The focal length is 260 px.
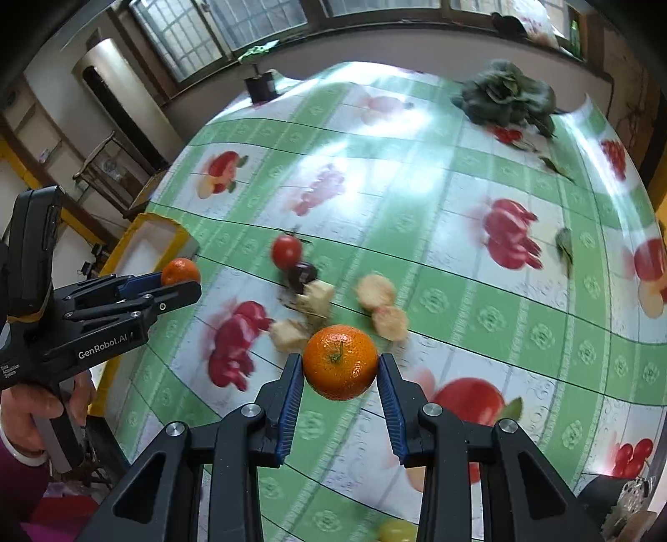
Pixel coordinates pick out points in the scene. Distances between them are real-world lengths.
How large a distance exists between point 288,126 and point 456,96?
0.297 m

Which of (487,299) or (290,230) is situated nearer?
(487,299)

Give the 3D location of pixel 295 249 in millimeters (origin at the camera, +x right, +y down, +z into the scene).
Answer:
(-36, -43, 229)

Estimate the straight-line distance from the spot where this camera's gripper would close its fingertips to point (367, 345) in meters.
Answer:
0.025

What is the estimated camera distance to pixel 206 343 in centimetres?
23.7

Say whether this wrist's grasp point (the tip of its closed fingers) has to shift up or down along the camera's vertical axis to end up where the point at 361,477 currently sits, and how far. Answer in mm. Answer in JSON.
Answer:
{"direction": "down", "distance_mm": 95}

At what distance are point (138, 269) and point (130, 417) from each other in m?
0.233

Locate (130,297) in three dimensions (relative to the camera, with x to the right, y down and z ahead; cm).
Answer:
(-17.1, 0.1, 16.4)

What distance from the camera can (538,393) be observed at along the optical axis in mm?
139

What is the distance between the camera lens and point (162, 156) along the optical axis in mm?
1363

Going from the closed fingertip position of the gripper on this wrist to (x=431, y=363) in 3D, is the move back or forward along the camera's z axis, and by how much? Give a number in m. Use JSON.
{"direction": "forward", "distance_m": 0.047}

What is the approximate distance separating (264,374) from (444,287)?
168 mm

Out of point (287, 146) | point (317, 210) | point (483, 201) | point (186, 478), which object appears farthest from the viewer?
point (287, 146)

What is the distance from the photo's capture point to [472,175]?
0.241 meters

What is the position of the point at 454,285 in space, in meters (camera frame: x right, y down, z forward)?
(0.098, -0.008, 0.196)

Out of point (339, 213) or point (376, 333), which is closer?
point (376, 333)

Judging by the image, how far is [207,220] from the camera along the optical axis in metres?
0.332

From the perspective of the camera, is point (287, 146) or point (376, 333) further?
point (287, 146)

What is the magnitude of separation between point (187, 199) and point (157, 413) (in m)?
0.325

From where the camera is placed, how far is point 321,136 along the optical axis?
0.336 m

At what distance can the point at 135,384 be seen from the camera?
24.2 cm

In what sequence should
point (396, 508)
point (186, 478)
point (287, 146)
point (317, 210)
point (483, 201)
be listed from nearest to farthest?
point (186, 478) < point (396, 508) < point (483, 201) < point (317, 210) < point (287, 146)

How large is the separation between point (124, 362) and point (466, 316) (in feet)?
1.246

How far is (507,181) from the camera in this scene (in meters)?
0.226

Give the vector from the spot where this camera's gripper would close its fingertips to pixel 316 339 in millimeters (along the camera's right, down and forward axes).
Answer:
(-10, -17, -13)

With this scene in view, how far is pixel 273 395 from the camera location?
0.287ft
